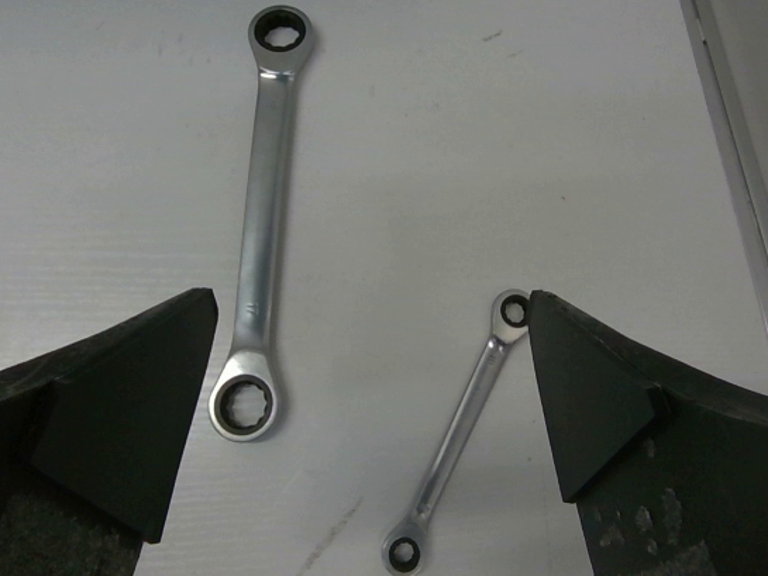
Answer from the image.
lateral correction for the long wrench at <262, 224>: left
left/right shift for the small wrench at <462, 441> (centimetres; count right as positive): 4
